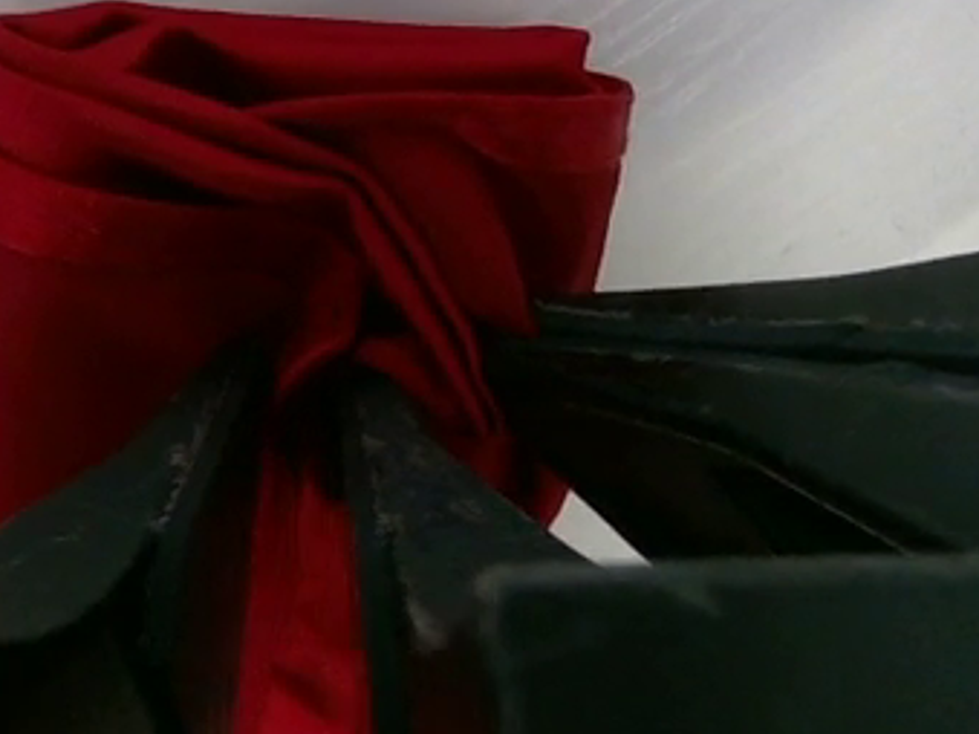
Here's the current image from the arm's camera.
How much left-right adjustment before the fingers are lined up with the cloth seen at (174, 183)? Left by 0.5 in.
